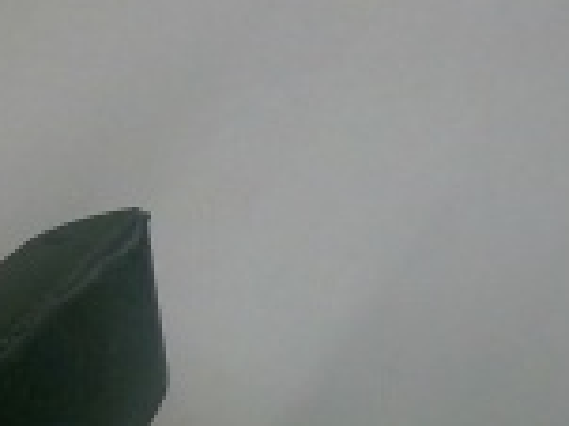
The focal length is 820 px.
Of the surface at (284, 420) and the surface at (47, 5), the lower depth value goes to the surface at (284, 420).
The camera sees the surface at (47, 303) at a depth of 8.3 cm.
Checking the surface at (427, 262) against the surface at (292, 201), the one with less depth is the surface at (427, 262).
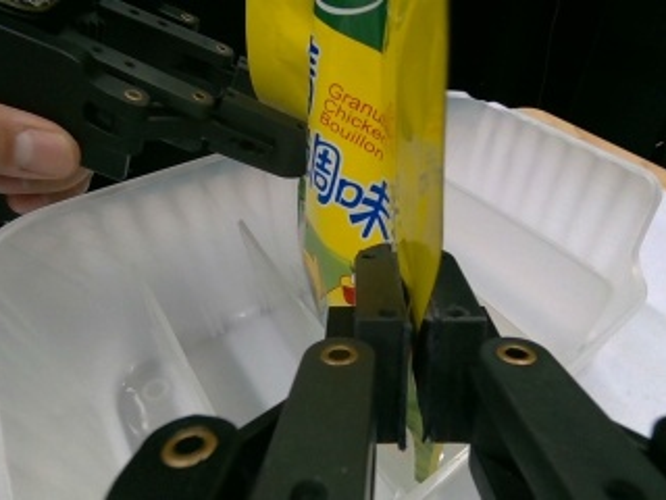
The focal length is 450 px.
Of the surface at (450, 417) and the surface at (521, 263), the lower depth value goes to the surface at (450, 417).
The camera sees the surface at (627, 115) at a depth of 129.5 cm.
